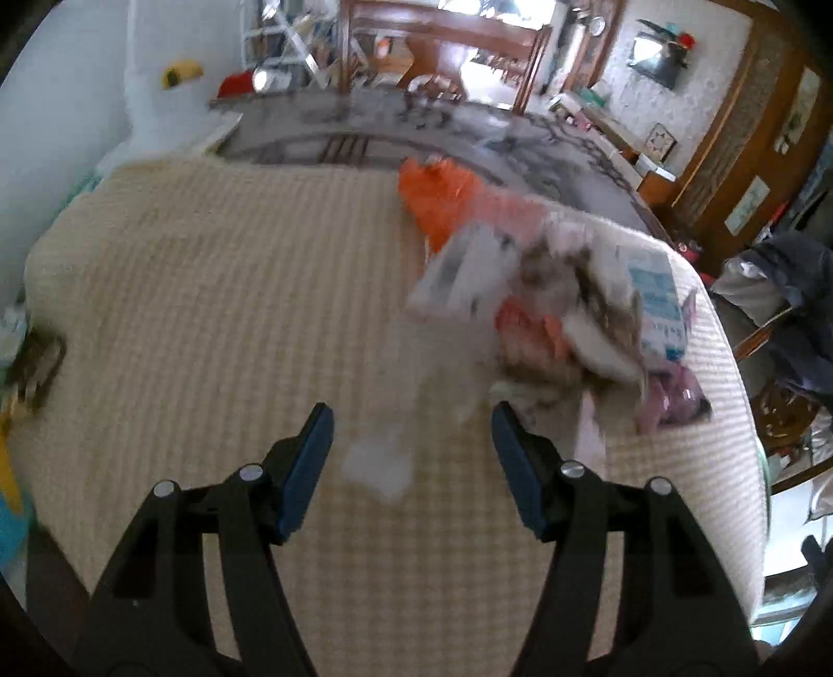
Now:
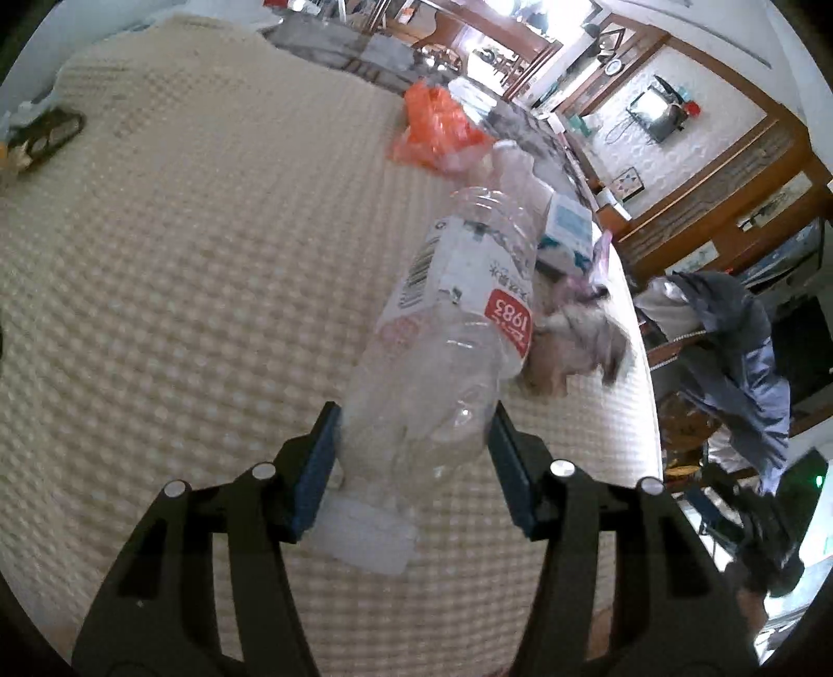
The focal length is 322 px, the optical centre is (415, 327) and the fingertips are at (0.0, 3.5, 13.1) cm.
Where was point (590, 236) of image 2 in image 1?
[676, 299]
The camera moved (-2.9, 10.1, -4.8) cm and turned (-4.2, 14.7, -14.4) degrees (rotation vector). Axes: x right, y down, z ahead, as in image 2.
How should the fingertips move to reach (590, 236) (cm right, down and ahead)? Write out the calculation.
In image 1: (676, 299)
Lens distortion: too large to triangulate
Estimated depth ≈ 27.0 cm
Right of the camera ≈ 17.0 cm
Down from the camera ≈ -8.8 cm
From the fingertips = (right, down, depth) - fingertips = (17.0, -8.8, 27.0) - (0.0, 3.5, 13.1) = (17.0, -12.3, 13.9) cm
Between the fingers? no
